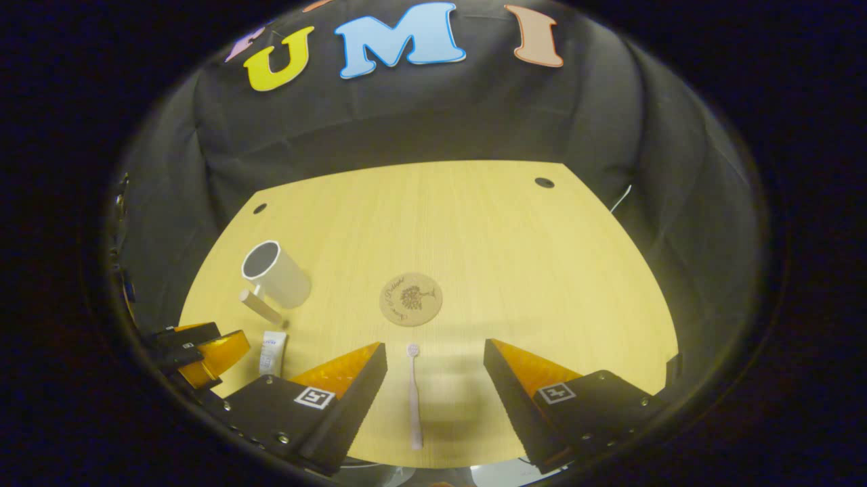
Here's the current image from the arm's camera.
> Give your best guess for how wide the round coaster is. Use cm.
around 9.2 centimetres
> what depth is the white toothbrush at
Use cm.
around 25.9 centimetres
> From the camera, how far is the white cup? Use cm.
around 28.3 centimetres
